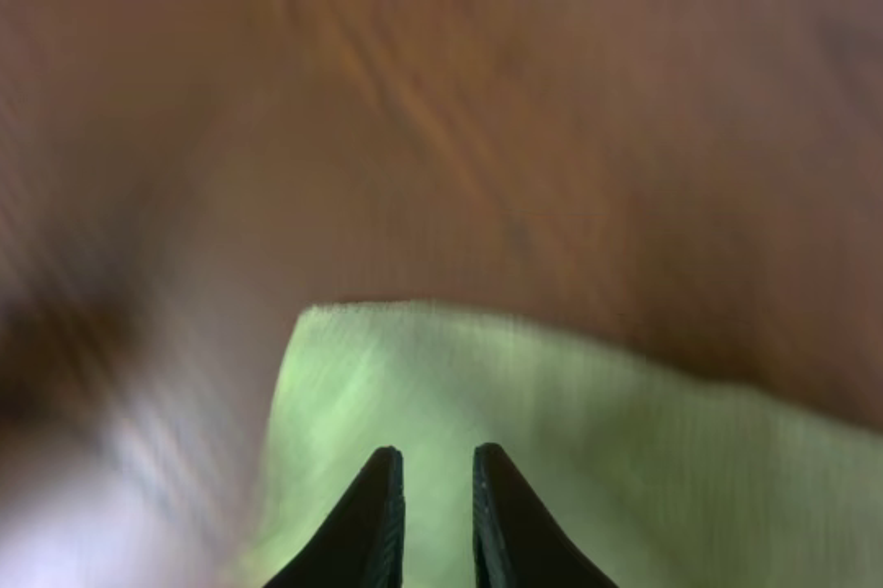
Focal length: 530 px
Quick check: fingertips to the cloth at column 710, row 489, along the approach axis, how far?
109 millimeters
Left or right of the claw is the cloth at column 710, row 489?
Right
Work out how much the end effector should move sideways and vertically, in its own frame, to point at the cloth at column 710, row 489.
125 millimeters to the right, then 109 millimeters down
